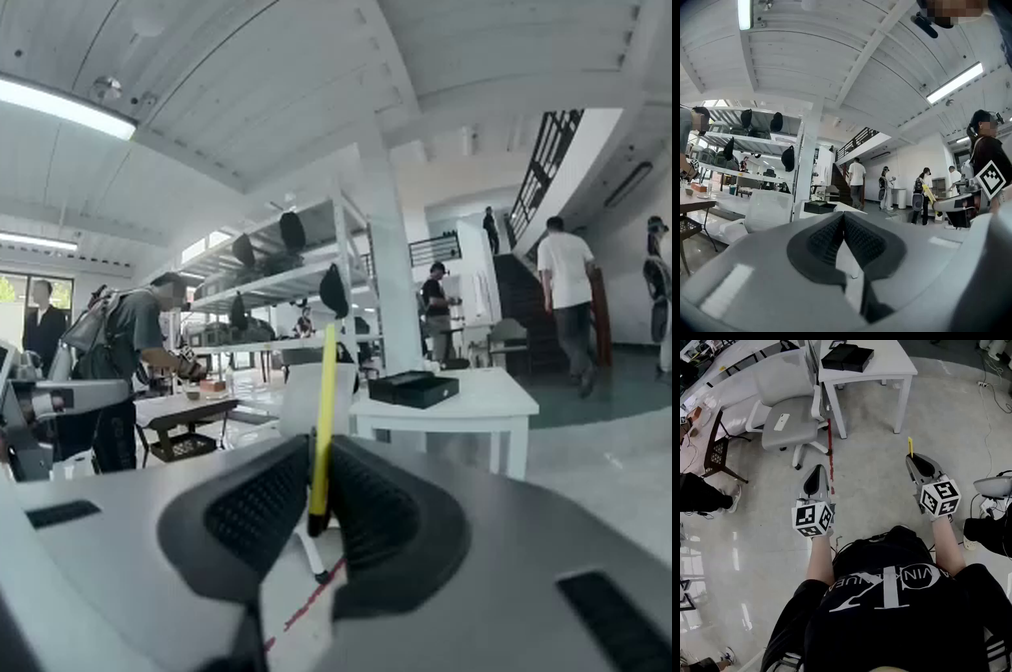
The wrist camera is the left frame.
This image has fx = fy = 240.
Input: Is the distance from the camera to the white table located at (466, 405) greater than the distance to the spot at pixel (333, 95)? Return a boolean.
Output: False
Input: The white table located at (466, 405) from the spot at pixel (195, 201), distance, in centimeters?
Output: 333.0 centimeters.
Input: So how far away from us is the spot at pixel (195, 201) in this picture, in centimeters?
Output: 243.1 centimeters.
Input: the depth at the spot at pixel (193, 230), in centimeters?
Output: 311.7 centimeters.
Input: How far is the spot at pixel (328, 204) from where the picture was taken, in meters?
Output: 1.329 meters.
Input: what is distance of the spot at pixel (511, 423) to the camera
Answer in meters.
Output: 0.607 meters.
